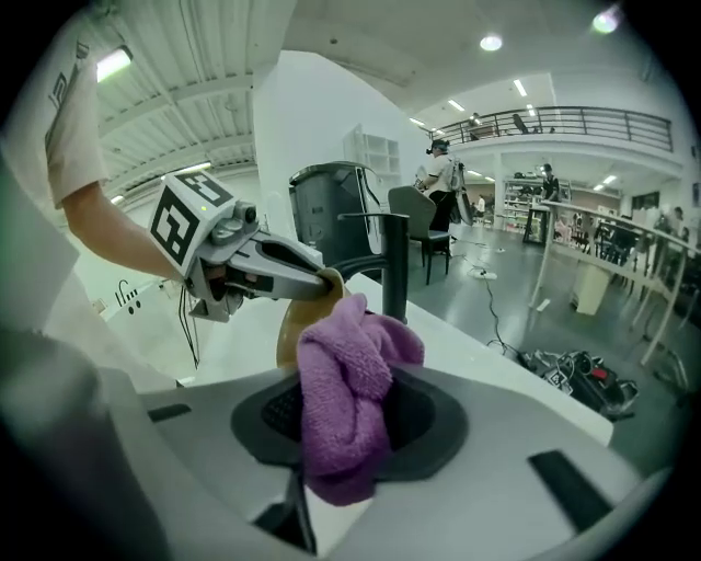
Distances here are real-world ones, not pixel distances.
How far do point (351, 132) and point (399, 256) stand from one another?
262.8 centimetres

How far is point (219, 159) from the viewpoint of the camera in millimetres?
2573

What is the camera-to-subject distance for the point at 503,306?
902 mm

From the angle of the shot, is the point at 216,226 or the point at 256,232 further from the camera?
the point at 256,232

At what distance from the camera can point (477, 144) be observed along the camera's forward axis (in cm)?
321.7

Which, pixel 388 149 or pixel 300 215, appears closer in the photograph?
pixel 300 215

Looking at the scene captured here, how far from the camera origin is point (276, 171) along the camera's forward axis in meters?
1.261

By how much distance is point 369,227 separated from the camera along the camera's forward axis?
133.0 cm

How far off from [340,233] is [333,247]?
0.359 feet

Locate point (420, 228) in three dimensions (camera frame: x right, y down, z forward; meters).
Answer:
(0.524, -0.360, 1.157)

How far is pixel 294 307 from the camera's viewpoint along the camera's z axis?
184mm

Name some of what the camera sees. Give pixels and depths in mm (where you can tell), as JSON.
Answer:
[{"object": "bowl", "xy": [291, 324], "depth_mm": 179}, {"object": "cloth", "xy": [345, 395]}, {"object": "faucet", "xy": [390, 263], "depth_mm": 221}]

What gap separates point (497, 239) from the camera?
251.7 centimetres

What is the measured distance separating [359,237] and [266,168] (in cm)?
103.5

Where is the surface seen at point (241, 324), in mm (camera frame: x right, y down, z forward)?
(-253, 113, 338)

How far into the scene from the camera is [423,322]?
0.256 metres

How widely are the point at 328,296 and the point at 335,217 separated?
42.77 inches

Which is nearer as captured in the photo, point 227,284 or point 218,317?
point 227,284
